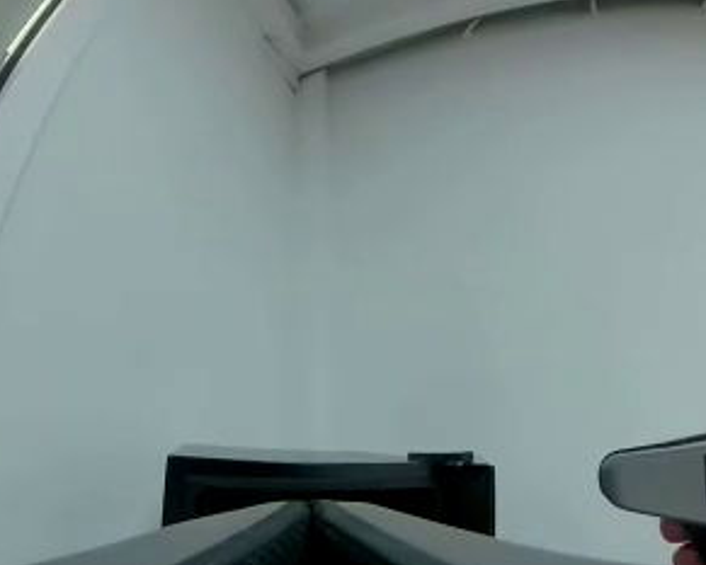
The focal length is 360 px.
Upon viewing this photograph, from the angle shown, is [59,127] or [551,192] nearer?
[59,127]

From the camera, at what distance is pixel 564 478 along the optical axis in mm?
867

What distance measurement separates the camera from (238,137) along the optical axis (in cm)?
125.6

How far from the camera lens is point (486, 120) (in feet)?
4.556

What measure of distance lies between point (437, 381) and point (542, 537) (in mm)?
544

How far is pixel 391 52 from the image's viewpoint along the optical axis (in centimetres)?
173.4

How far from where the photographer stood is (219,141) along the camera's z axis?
1.146m

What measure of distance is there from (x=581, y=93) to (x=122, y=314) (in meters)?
1.734

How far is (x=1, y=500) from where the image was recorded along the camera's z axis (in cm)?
39.1

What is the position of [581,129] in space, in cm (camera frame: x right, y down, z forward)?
(84.7, -57.8, 123.7)

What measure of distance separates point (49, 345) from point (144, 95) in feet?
2.326

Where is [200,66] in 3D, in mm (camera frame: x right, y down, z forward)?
(-500, -750, 1108)

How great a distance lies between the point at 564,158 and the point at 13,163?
1.570 meters

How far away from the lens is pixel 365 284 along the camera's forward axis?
51.11 inches

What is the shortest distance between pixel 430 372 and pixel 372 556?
108.6 centimetres

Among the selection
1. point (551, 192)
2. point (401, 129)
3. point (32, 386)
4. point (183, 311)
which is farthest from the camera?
point (401, 129)

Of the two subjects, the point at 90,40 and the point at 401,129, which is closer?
the point at 90,40

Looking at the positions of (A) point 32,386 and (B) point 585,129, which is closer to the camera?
(A) point 32,386

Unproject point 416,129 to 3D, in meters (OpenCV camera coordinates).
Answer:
(0.265, -0.634, 1.485)

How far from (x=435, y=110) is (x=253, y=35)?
869 millimetres

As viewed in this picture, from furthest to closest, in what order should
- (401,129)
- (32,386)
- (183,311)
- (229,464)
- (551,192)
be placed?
(401,129)
(551,192)
(183,311)
(32,386)
(229,464)

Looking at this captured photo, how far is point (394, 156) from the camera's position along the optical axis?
1470 millimetres

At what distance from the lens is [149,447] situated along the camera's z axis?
70.6 centimetres
